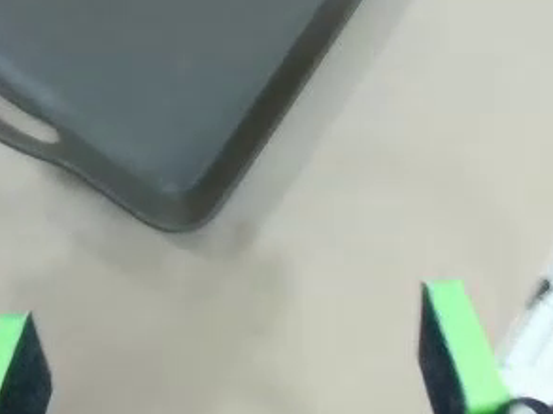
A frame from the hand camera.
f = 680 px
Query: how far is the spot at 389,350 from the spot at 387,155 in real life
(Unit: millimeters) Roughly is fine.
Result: Straight line: 125 millimetres.
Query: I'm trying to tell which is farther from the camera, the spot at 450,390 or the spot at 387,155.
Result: Looks like the spot at 387,155.
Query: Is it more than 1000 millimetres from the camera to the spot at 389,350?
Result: no
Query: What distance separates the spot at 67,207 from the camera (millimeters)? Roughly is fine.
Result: The camera is 401 millimetres from the spot at 67,207.
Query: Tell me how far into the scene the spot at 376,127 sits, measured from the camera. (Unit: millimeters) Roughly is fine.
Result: 438 millimetres or so.
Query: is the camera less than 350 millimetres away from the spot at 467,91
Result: no
